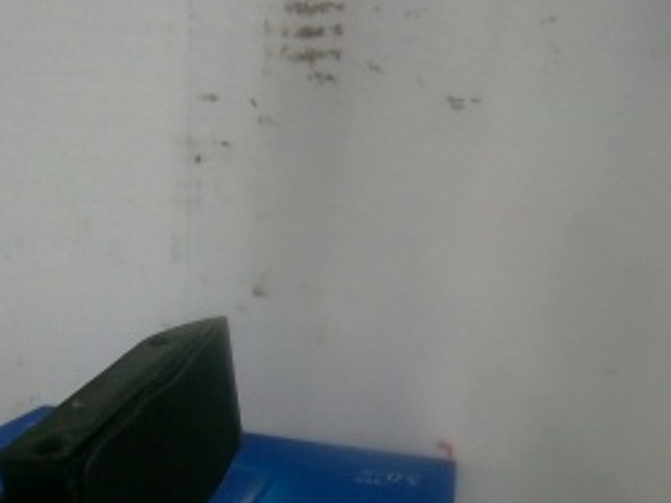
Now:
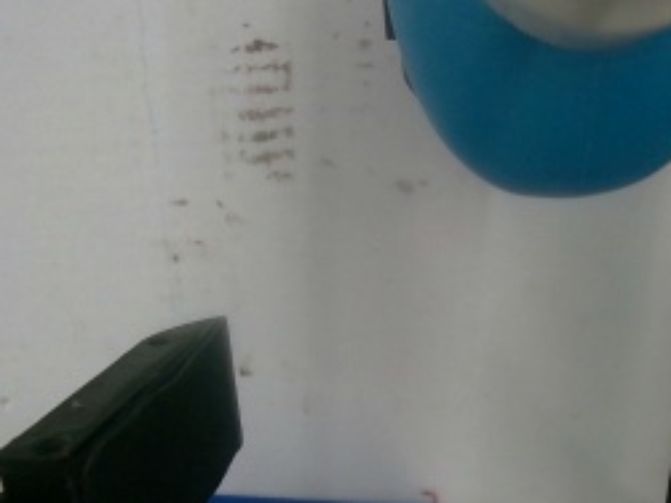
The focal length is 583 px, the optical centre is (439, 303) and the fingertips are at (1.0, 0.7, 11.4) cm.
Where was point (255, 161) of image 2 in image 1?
[297, 59]
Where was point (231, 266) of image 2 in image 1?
[256, 173]
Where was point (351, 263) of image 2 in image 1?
[388, 182]
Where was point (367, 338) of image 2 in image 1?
[395, 267]
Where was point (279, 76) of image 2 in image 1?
out of view
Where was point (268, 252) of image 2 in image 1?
[300, 162]
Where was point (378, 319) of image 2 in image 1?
[409, 247]
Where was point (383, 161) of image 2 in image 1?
[435, 72]
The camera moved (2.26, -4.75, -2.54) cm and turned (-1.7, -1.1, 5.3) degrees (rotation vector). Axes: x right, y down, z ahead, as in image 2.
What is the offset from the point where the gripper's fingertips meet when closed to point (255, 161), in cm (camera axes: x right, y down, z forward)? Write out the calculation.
Match in image 1: (297, 59)
Lens distortion: small
With the camera's turn undone = (297, 59) rotated by (1.7, 1.1, -5.3) degrees = (284, 54)
Parallax in y = 54 − 161 = -107 px
Pixels from centre = 54 − 303 = -249 px
Depth = (focal length × move down − pixels from centre × move ahead) ÷ parallax = (583 × (-4.75) − (-249) × (-2.54)) ÷ (-107) = (-2769.25 − 632.46) ÷ (-107) = -3401.71 ÷ (-107) = 31.8 cm
Right of the camera = (x − centre x) × depth ÷ focal length = (255 − 439) × 31.8 ÷ 583 = -10.0 cm
Down from the camera = (y − centre y) × depth ÷ focal length = (161 − 303) × 31.8 ÷ 583 = -7.7 cm
Offset = (right, down, depth) − fingertips = (-10.0, -7.7, 31.8) − (1.0, 0.7, 11.4) = (-11.0, -8.4, 20.4) cm
Between the fingers? no
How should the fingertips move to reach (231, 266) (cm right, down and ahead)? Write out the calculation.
Match in image 1: (256, 173)
Lens distortion: small
With the camera's turn undone = (256, 173) rotated by (1.7, 1.1, -5.3) degrees = (255, 173)
Parallax in y = 173 − 266 = -93 px
Pixels from centre = 173 − 303 = -130 px
Depth = (focal length × move down − pixels from centre × move ahead) ÷ parallax = (583 × (-4.75) − (-130) × (-2.54)) ÷ (-93) = (-2769.25 − 330.2) ÷ (-93) = -3099.45 ÷ (-93) = 33.3 cm
Right of the camera = (x − centre x) × depth ÷ focal length = (231 − 439) × 33.3 ÷ 583 = -11.9 cm
Down from the camera = (y − centre y) × depth ÷ focal length = (266 − 303) × 33.3 ÷ 583 = -2.1 cm
Offset = (right, down, depth) − fingertips = (-11.9, -2.1, 33.3) − (1.0, 0.7, 11.4) = (-12.9, -2.8, 21.9) cm
Between the fingers? no
